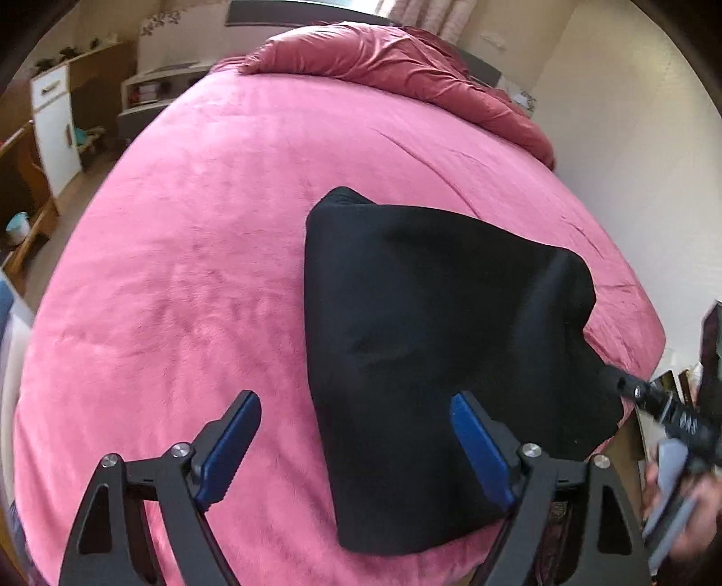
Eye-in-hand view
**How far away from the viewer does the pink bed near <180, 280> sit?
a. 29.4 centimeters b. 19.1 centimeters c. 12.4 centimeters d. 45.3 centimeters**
b

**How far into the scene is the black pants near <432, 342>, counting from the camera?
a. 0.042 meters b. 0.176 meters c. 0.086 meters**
b

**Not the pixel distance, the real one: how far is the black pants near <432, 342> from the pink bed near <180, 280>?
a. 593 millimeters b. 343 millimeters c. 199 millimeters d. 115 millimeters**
c

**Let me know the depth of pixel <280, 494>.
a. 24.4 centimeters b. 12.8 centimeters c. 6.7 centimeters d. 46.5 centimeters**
b

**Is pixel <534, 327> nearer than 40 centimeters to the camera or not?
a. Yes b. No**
a

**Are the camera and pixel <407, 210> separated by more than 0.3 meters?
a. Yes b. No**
b

